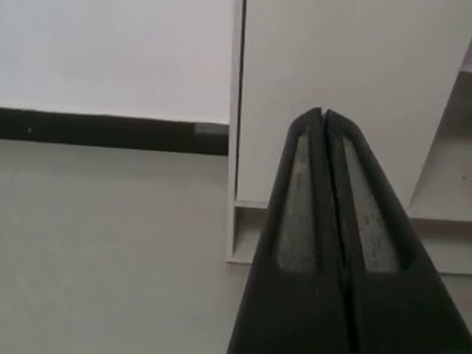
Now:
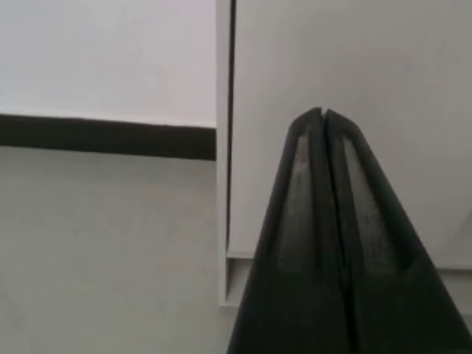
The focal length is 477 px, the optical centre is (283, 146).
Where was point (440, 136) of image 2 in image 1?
[396, 88]
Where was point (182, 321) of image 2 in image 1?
[197, 273]
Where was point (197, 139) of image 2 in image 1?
[212, 136]
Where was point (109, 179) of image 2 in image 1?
[132, 166]
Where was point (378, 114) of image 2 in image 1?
[351, 69]
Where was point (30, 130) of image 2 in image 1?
[66, 126]
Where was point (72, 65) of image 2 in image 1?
[108, 68]
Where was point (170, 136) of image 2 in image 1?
[185, 131]
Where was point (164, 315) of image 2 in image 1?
[182, 269]
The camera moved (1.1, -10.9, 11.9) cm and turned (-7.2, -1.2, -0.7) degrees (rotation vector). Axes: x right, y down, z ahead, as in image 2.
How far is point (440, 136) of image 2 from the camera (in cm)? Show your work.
Same point in image 1: (396, 88)
Lens distortion: small
With the camera's turn undone = (396, 88) rotated by (7.2, 1.2, 0.7) degrees = (411, 27)
Parallax in y = 27 - 136 = -109 px
Pixels from centre = 27 - 146 = -119 px
Depth = (focal length * move down - pixels from centre * move ahead) / parallax = (477 * (-10.9) - (-119) * 11.9) / (-109) = (-5199.3 - (-1416.1)) / (-109) = -3783.2 / (-109) = 34.7 cm
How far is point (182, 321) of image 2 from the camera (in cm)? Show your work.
Same point in image 1: (197, 273)
Lens distortion: small
With the camera's turn undone = (197, 273) rotated by (7.2, 1.2, 0.7) degrees = (208, 209)
Parallax in y = 209 - 321 = -112 px
Pixels from centre = 209 - 146 = 63 px
Depth = (focal length * move down - pixels from centre * move ahead) / parallax = (477 * (-10.9) - 63 * 11.9) / (-112) = (-5199.3 - 749.7) / (-112) = -5949 / (-112) = 53.1 cm
